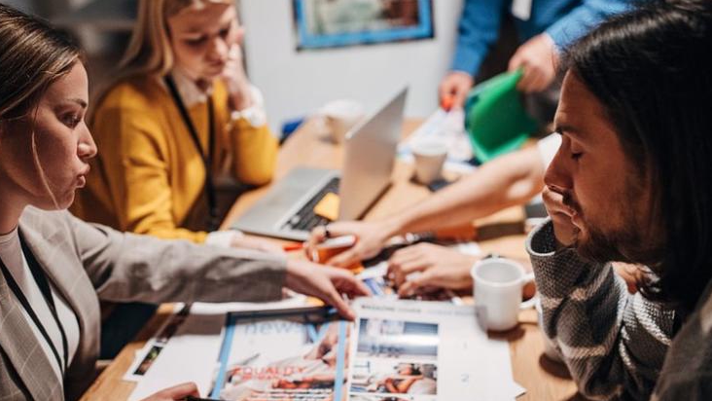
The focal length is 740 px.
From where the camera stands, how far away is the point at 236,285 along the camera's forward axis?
1435 mm

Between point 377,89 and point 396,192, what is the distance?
0.84 m

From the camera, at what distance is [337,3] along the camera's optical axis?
8.31 ft

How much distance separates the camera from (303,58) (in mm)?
2572

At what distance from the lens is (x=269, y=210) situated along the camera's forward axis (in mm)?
1837

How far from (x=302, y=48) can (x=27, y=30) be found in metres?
1.57

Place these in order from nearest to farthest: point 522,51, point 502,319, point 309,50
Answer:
1. point 502,319
2. point 522,51
3. point 309,50

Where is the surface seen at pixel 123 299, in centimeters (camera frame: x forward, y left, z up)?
(141, 45, -19)

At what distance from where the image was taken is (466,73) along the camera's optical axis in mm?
2562

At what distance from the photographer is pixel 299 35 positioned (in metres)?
2.54

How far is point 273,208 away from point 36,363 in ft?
2.73

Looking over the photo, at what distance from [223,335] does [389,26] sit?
1549 mm

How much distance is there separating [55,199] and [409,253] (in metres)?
0.71

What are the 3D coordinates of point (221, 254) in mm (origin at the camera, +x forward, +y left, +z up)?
(1453, 267, -107)

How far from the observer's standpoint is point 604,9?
2.32 meters

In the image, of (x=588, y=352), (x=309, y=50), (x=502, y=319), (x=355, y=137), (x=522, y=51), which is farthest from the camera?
(x=309, y=50)

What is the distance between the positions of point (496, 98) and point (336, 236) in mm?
691

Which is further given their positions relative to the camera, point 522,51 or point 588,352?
point 522,51

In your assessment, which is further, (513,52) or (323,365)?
(513,52)

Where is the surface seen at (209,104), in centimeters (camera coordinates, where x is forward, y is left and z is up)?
(207, 41, 27)

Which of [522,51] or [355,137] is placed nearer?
[355,137]

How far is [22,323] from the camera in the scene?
3.53 feet

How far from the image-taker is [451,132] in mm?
2214
